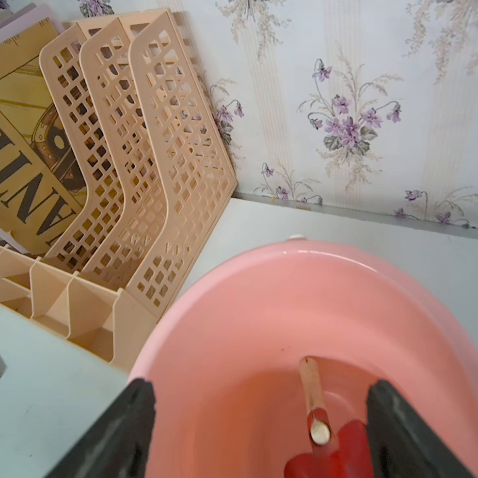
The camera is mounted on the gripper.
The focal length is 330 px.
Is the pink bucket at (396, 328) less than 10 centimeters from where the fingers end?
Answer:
no
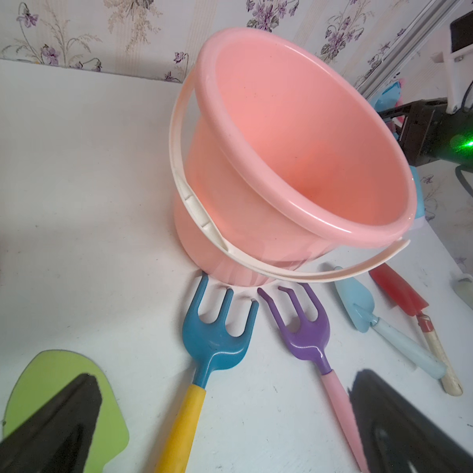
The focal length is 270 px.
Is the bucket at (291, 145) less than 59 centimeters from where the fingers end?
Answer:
yes
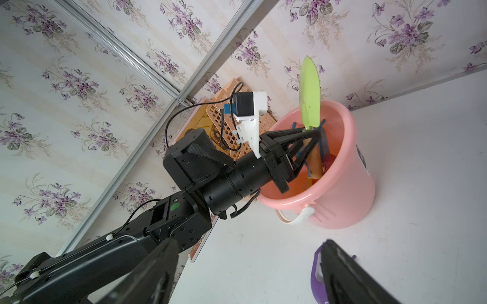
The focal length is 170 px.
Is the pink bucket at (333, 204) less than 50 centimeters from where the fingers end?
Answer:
yes
